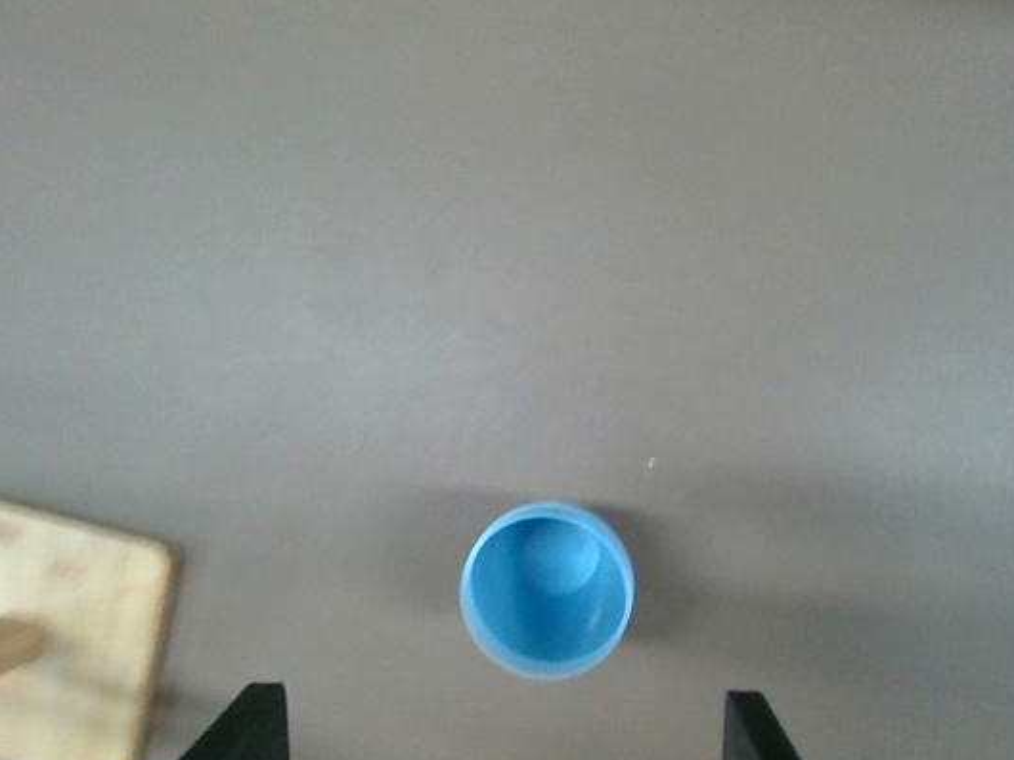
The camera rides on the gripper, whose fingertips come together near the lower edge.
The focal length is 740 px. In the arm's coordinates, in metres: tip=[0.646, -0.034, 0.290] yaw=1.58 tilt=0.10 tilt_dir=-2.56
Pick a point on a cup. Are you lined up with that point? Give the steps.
Cup: at (550, 586)
Spot straight below the gripper: (563, 555)
Offset right in the image: about -0.009 m
Offset up in the image: about -0.019 m
Image right, in the arm's axes = (cos(yaw), sin(yaw)) = (cos(1.58), sin(1.58)) = (-0.009, 1.000)
Image up, in the arm's axes = (-sin(yaw), cos(yaw)) = (-1.000, -0.009)
Move = offset right * image right + offset up * image up = -0.009 * (-0.009, 1.000) + (-0.019) * (-1.000, -0.009) = (0.019, -0.009) m
Target = tip + move = (0.646, -0.034) + (0.019, -0.009) = (0.665, -0.043) m
Distance to move = sqrt(0.019^2 + (-0.009)^2) = 0.021 m
Lined up (within 0.02 m)? 0.021 >= 0.02, so no
